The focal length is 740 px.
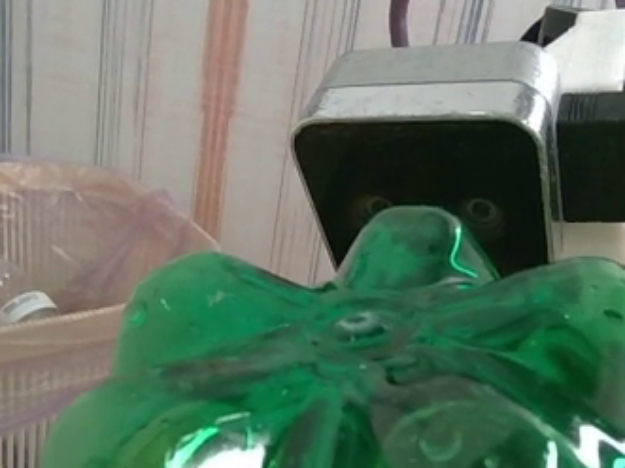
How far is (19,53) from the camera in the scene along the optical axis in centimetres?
76.1

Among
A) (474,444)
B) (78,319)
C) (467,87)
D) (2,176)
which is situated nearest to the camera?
(474,444)

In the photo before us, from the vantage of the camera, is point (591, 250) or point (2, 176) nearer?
point (591, 250)

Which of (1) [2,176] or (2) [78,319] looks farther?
(1) [2,176]

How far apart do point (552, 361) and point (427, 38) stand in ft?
2.056

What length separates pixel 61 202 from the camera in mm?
601

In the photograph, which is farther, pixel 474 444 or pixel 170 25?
pixel 170 25

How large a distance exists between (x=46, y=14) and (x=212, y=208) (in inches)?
9.53

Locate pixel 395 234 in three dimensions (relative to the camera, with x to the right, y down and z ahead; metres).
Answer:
(0.012, 0.000, 0.101)

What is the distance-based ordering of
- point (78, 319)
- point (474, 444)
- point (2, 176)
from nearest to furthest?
point (474, 444) < point (78, 319) < point (2, 176)

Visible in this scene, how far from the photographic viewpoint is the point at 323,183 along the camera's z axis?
0.129m

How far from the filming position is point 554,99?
4.57 inches

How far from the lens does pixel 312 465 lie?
63mm

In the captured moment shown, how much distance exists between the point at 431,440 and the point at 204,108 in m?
0.694

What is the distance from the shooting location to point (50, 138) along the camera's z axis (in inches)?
30.77

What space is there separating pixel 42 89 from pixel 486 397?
77.3 centimetres

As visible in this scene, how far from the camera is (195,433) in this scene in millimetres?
65

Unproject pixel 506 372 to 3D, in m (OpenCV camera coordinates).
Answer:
(0.019, 0.013, 0.069)

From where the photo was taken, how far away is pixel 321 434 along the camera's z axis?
63 mm

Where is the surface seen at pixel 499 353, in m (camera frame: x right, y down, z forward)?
(0.019, 0.012, 0.072)

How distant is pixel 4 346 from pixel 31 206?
0.256 meters

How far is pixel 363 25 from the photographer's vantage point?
67.1cm
